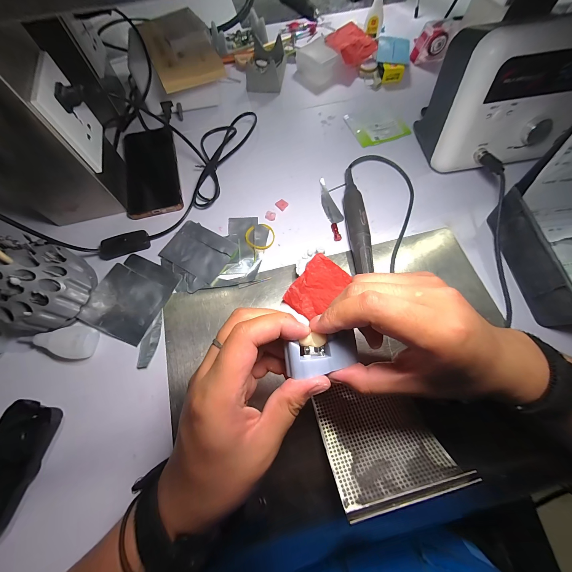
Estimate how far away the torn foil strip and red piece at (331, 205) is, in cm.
36.4
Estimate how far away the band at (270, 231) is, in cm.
34.9
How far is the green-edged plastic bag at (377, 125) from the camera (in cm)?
43.3
